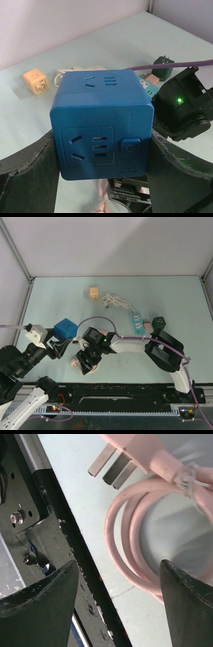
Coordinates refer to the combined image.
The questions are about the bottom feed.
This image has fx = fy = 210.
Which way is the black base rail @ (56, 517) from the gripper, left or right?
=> Left.
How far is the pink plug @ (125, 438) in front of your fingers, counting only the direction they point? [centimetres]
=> 1.9 centimetres.
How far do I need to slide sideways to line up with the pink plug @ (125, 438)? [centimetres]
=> 0.4 centimetres to the right.
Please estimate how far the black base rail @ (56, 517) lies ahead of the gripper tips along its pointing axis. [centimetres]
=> 6.2 centimetres.
